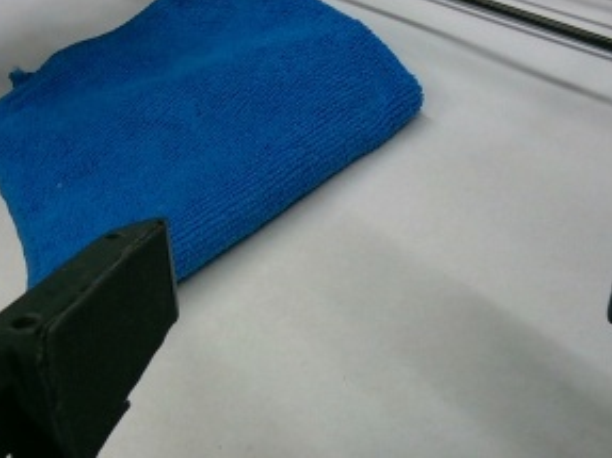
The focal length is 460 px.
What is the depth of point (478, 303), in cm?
14.3
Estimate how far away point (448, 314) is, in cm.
14.3
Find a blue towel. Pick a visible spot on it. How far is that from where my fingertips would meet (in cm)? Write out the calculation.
Where the fingertips would meet: at (385, 237), depth ≈ 11.2 cm
Blue towel: at (184, 122), depth ≈ 19.7 cm
Ahead = object depth − fingertip depth = 19.7 − 11.2 = 8.5 cm
Right of the fingertips ≈ -7.9 cm
Down from the fingertips ≈ -4.3 cm
Total distance = √(ahead² + right² + down²) = √(8.5² + (-7.9)² + (-4.3)²) = 12.4 cm
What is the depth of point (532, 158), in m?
0.17
